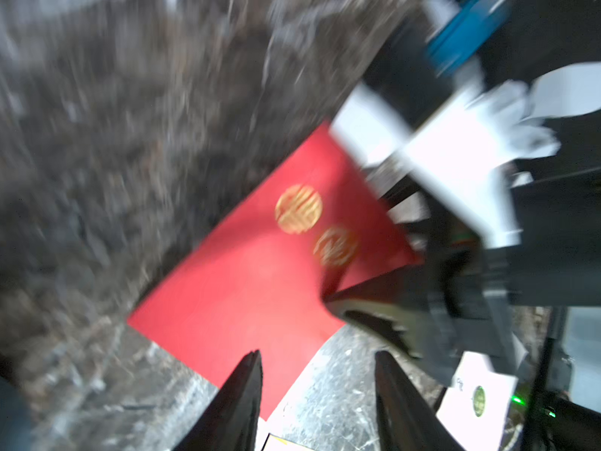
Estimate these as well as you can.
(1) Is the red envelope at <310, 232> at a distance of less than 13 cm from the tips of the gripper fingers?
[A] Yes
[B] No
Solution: [A]
